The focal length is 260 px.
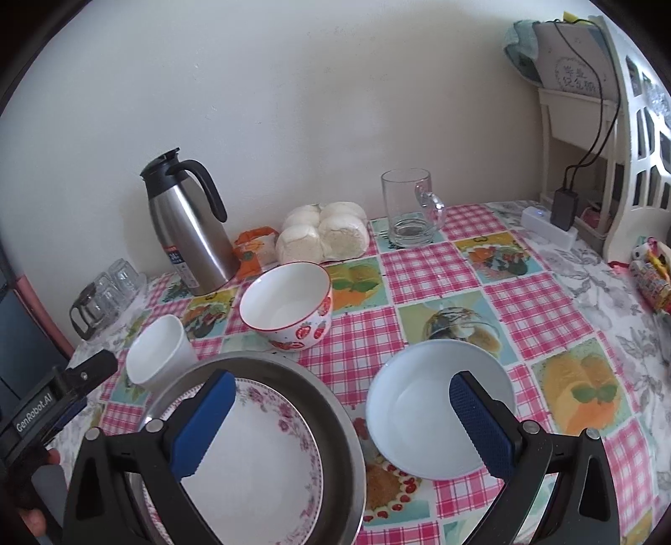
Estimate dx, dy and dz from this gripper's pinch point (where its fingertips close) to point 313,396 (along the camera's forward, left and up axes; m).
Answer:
(0.059, 0.022, -0.042)

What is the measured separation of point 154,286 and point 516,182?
949 mm

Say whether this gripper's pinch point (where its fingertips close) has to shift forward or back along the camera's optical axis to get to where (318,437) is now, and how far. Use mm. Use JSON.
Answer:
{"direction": "forward", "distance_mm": 33}

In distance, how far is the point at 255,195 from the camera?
503 mm

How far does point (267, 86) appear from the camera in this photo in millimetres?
356

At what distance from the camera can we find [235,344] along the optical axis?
0.329 metres

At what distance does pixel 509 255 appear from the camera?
33.3cm

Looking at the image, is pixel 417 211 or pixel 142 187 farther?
pixel 142 187

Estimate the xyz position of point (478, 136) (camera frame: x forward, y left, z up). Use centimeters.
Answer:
(41.4, -29.5, 33.9)

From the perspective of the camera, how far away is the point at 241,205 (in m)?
0.513

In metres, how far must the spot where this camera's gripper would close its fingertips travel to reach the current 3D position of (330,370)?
0.148

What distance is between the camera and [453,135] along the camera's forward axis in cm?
42.0

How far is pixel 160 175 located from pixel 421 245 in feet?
1.509

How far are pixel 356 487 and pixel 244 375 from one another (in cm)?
14.1

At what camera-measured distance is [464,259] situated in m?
0.353

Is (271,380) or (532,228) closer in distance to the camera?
(271,380)

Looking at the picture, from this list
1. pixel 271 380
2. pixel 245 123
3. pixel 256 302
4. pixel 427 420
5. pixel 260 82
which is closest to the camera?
pixel 427 420

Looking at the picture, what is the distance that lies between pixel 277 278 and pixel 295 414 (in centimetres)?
19.4

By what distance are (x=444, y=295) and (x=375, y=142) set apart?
0.336 meters

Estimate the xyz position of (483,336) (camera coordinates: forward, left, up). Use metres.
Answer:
(0.250, -0.158, -0.045)

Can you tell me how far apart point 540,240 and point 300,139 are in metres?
0.487

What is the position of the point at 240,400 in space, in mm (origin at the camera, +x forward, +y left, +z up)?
(211, 93, -97)

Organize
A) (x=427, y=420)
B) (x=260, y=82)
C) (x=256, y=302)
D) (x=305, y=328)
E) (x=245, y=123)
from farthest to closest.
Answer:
(x=245, y=123) → (x=260, y=82) → (x=256, y=302) → (x=305, y=328) → (x=427, y=420)

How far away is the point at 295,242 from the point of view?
1.250 feet

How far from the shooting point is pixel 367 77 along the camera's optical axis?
1.160 ft

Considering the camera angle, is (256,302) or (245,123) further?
(245,123)

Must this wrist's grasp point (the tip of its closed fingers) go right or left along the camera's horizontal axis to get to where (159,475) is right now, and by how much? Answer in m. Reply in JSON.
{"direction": "left", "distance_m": 0.049}
